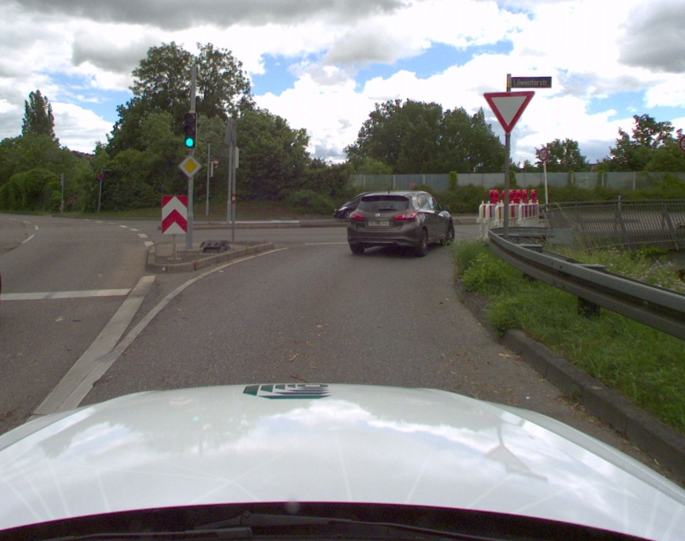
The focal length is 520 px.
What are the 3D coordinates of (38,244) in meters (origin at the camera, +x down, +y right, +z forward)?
(-0.72, -9.27, 14.83)

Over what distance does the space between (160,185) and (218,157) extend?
450 centimetres

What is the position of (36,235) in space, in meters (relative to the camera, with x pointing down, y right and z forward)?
(-1.18, -11.17, 17.69)

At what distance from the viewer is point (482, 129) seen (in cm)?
5280

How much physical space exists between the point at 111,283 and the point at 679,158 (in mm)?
38467

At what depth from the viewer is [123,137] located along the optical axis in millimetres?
39409

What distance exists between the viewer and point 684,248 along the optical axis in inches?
682

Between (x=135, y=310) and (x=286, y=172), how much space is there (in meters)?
26.0

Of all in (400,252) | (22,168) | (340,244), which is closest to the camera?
(400,252)

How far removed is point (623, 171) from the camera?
43405mm

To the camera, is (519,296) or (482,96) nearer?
(519,296)

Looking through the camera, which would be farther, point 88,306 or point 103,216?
point 103,216

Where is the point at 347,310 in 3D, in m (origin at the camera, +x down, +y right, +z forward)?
(0.48, 0.02, 6.87)

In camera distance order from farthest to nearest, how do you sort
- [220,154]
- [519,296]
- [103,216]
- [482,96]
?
[220,154] > [103,216] > [482,96] > [519,296]

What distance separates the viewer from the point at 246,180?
3116 cm

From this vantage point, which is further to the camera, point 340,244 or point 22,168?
point 22,168

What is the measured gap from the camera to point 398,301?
7411mm

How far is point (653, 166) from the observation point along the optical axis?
39063 millimetres

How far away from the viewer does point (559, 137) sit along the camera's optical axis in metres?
76.7

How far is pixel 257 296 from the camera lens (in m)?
7.64

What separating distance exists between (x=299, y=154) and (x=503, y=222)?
73.2 feet

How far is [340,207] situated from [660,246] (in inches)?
625

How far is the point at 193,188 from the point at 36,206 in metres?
24.9
